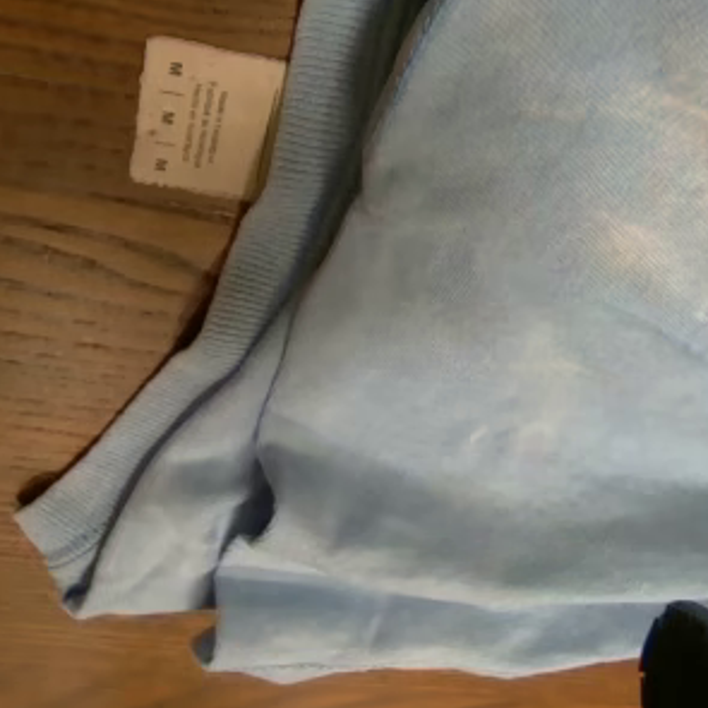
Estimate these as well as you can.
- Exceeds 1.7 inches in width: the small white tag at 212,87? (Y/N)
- N
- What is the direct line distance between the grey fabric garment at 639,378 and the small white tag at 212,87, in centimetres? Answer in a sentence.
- Measured point to point, the grey fabric garment at 639,378 and the small white tag at 212,87 are 12.0 centimetres apart.
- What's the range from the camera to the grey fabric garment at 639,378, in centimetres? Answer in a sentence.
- The grey fabric garment at 639,378 lies at roughly 18.5 centimetres from the camera.
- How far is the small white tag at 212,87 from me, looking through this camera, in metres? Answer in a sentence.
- The small white tag at 212,87 appears at a camera distance of 0.137 metres.
